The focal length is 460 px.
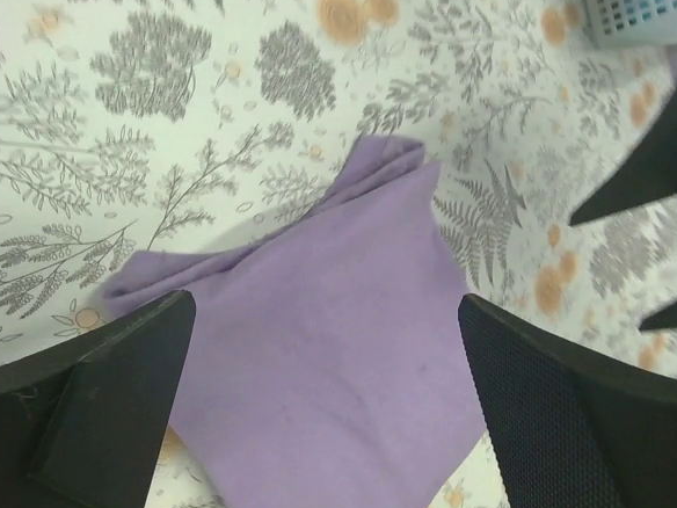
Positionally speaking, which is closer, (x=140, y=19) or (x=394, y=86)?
(x=140, y=19)

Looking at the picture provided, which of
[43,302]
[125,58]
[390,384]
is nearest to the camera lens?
[43,302]

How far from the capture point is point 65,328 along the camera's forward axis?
225 mm

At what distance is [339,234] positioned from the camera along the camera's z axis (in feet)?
1.026

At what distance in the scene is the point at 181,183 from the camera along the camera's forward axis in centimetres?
25.6

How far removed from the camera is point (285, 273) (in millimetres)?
291

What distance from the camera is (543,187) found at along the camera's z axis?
438 mm

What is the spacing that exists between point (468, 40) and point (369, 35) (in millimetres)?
108

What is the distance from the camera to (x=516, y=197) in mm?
416

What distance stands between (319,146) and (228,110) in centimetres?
6.5

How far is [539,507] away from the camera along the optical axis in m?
0.095

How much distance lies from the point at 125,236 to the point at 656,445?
24.0 cm

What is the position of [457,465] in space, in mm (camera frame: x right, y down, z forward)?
(96, 172, 371)

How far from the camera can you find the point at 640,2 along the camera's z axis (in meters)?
0.447

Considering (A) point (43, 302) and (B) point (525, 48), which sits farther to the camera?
(B) point (525, 48)

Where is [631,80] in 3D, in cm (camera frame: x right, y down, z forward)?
(34.2, -20.2, 53.1)

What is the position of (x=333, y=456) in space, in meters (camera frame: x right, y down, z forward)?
(-0.004, 0.137, 0.308)

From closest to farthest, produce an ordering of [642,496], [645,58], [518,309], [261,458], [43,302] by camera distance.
[642,496] < [43,302] < [261,458] < [518,309] < [645,58]

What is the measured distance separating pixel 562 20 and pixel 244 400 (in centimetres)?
47.0

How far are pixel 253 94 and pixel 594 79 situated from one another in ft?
1.306

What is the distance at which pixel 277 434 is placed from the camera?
0.286m

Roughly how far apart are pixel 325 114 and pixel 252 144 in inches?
2.33

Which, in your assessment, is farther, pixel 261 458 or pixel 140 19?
pixel 261 458
